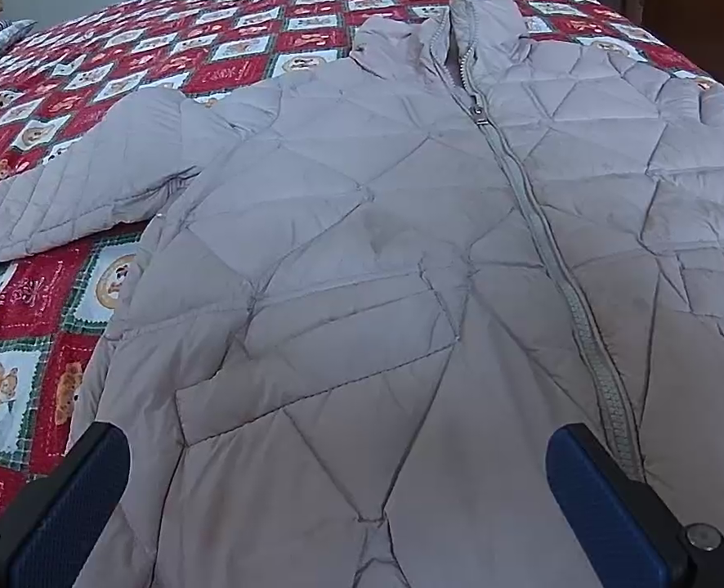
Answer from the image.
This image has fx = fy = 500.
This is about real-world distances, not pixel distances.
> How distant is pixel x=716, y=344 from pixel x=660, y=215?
Approx. 9.4 centimetres
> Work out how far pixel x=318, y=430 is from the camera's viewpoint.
Approx. 19.1 centimetres
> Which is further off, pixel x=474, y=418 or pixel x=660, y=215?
Pixel x=660, y=215
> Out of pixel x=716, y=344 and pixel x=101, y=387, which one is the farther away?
Pixel x=101, y=387
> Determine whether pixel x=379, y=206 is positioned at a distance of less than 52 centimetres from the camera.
Yes
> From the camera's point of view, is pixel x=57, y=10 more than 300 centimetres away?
No
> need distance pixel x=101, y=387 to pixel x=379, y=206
Approx. 17.8 centimetres
